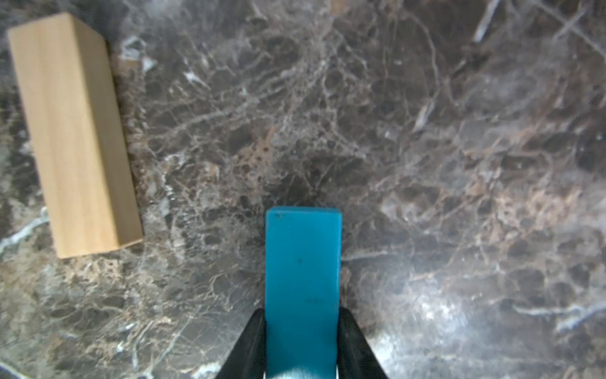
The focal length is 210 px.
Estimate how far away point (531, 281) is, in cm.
9.0
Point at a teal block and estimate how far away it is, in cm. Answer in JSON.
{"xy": [301, 231], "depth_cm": 8.2}
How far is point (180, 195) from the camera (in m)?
0.10
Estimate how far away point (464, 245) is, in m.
0.09
